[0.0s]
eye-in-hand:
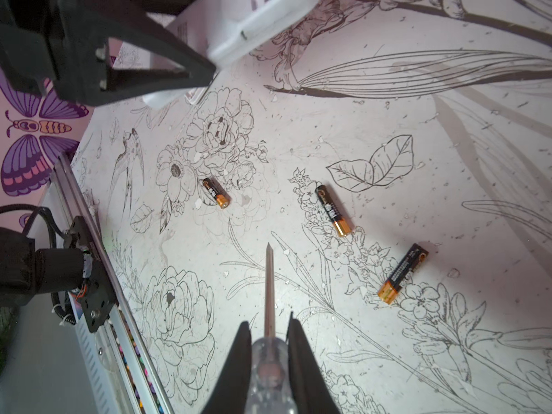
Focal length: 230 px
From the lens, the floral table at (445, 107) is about 169mm away.
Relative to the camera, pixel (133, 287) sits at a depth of 326mm.
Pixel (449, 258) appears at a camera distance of 158mm.
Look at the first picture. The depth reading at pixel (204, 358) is 248mm.
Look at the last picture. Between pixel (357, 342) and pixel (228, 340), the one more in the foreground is pixel (357, 342).
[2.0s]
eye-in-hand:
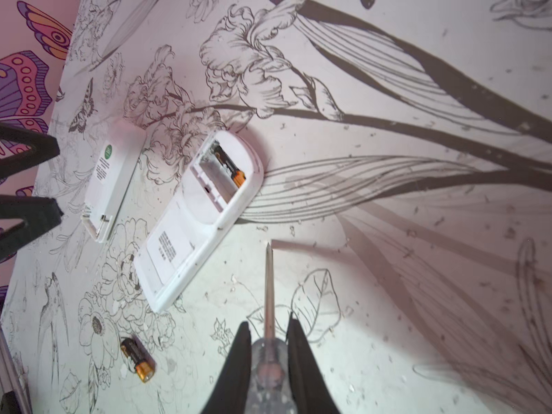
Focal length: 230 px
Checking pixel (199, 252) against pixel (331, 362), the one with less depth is pixel (331, 362).
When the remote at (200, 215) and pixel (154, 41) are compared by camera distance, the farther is pixel (154, 41).
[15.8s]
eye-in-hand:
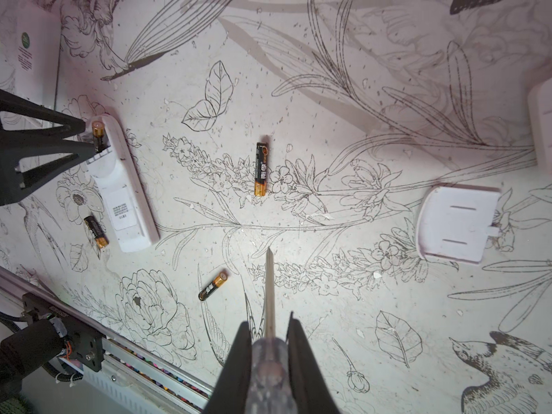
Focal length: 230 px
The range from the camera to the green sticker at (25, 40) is 254mm.
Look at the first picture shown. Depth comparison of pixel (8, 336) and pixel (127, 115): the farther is pixel (8, 336).
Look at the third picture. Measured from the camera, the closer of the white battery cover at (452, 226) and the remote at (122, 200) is the white battery cover.
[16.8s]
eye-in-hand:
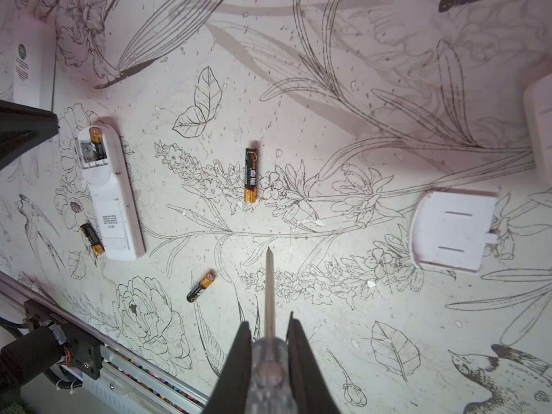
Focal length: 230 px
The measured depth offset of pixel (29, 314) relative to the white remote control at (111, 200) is 160mm.
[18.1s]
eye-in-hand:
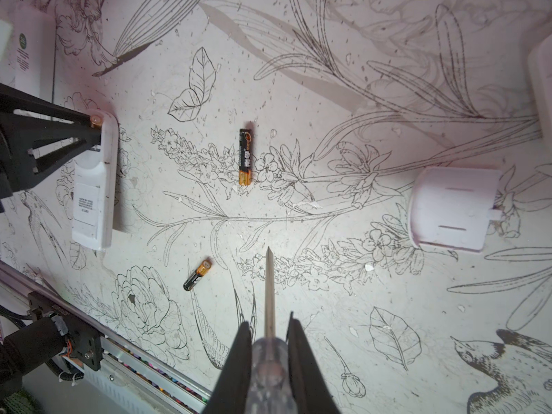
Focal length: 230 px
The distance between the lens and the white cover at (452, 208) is 150mm.
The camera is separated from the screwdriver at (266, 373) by 69mm.
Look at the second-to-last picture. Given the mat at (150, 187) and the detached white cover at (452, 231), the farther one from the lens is the mat.
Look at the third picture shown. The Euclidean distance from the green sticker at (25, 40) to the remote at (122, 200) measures 208mm.
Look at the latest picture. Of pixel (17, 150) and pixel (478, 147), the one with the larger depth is pixel (17, 150).
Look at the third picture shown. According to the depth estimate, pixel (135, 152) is 256mm from the camera.
